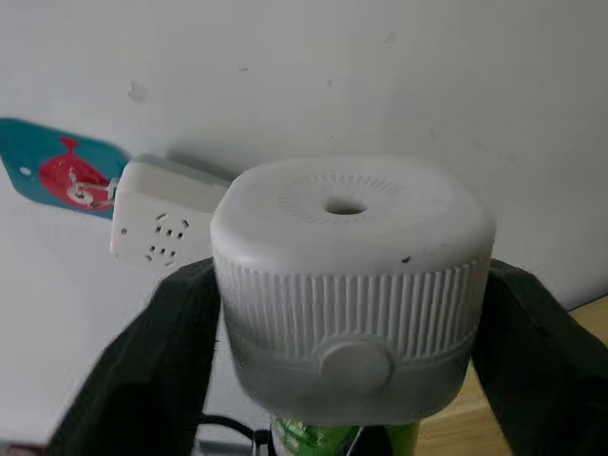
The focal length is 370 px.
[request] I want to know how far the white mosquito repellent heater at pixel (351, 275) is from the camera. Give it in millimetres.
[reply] about 64 mm
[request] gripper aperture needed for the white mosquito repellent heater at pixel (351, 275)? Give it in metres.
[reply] about 0.051 m
